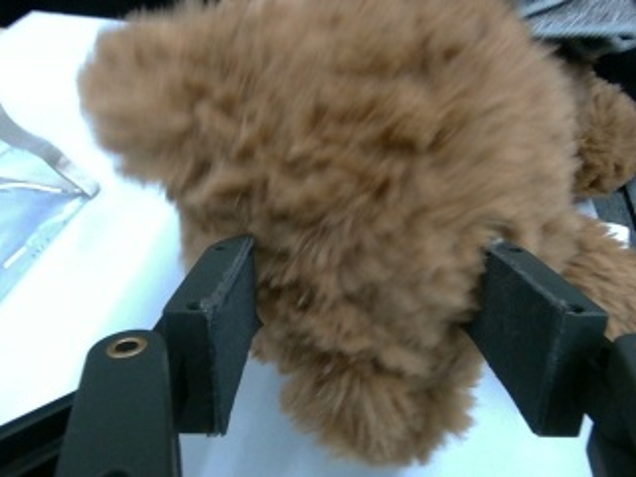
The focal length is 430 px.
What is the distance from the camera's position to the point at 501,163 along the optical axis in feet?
0.306

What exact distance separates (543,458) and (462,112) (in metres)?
0.148

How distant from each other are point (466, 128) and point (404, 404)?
61 mm

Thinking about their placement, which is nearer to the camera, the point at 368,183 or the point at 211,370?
the point at 211,370

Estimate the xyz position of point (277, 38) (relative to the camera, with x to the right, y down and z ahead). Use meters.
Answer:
(-0.009, -0.043, 0.094)

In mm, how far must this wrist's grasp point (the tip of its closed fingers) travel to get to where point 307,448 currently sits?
97

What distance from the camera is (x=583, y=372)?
0.226 ft

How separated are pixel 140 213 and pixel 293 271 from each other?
0.189 metres

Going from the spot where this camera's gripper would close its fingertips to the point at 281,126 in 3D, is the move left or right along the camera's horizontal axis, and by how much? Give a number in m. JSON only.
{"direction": "left", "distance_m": 0.019}

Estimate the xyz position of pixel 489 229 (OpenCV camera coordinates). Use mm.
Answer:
(37, -2, 93)

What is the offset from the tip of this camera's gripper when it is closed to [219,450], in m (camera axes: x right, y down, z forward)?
(-0.050, 0.076, 0.057)

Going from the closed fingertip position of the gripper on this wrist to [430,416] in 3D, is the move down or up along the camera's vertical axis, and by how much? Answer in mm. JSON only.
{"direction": "down", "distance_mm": 33}

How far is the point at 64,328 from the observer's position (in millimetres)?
206

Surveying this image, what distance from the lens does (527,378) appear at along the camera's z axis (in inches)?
2.97

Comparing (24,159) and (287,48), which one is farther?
(24,159)

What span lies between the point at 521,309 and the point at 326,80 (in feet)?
0.197

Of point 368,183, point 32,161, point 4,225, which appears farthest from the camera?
point 32,161

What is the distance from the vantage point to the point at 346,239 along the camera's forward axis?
0.090 m

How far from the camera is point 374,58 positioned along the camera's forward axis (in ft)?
0.303

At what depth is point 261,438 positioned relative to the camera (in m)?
0.174

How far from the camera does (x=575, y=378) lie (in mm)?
69

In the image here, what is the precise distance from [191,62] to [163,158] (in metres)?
0.022

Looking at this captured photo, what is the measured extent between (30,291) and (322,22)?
206mm

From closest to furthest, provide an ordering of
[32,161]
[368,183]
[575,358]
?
[575,358] → [368,183] → [32,161]

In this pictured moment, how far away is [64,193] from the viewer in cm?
26.2

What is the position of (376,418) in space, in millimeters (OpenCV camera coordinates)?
(12, 38, 91)
